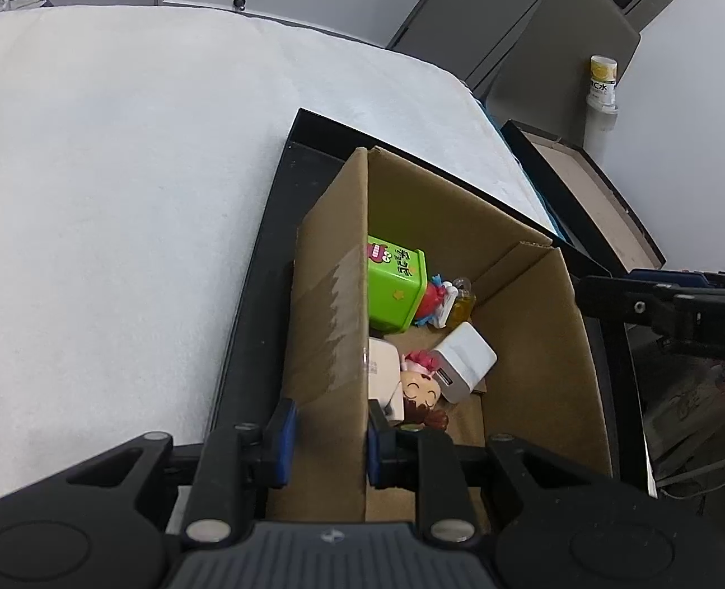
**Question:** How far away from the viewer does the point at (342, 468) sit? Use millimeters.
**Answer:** Maybe 117 millimeters.

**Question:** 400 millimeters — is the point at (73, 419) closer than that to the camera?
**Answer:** Yes

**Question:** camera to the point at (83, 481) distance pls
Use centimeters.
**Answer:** 6.5 centimeters.

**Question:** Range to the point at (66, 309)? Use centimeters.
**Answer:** 18.2 centimeters from the camera.

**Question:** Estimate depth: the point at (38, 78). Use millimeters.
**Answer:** The point at (38, 78) sits about 236 millimeters away.

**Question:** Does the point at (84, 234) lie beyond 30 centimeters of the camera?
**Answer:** No

